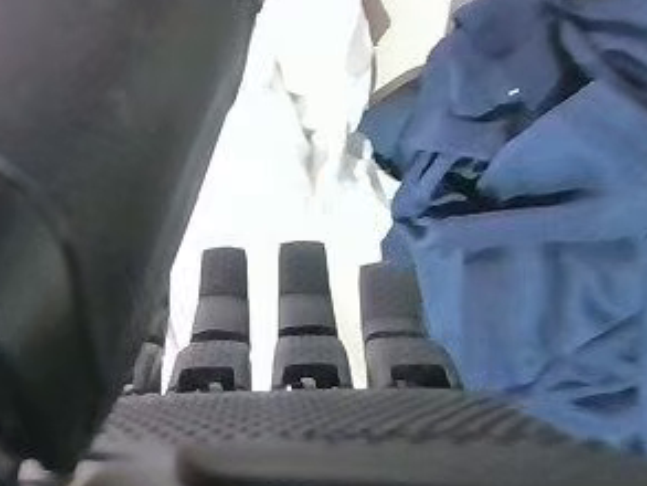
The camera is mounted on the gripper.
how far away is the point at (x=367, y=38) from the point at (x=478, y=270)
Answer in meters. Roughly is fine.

Around 0.16 metres

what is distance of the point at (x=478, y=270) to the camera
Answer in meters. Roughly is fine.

Around 0.36 metres

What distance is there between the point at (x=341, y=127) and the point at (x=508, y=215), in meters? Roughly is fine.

Around 0.15 metres

